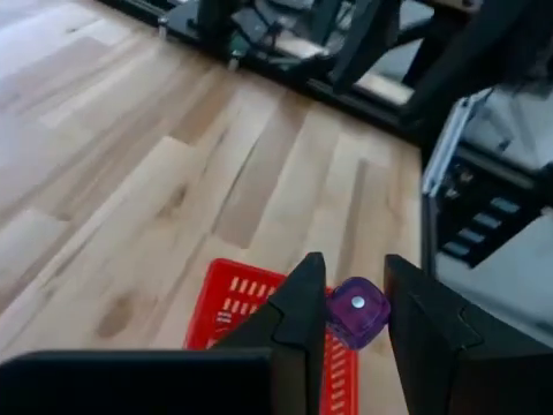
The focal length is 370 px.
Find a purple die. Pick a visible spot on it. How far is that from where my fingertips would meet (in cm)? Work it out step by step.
Where the fingertips would meet: at (351, 275), depth ≈ 11.0 cm
Purple die: at (357, 314), depth ≈ 9.2 cm
Ahead = object depth - fingertip depth = 9.2 - 11.0 = -1.8 cm
Right of the fingertips ≈ 0.0 cm
Down from the fingertips ≈ 0.6 cm
Straight-line distance = √(ahead² + right² + down²) = √((-1.8)² + 0.0² + 0.6²) = 1.9 cm
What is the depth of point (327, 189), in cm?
45.1
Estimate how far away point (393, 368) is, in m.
0.328
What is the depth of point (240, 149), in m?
0.440
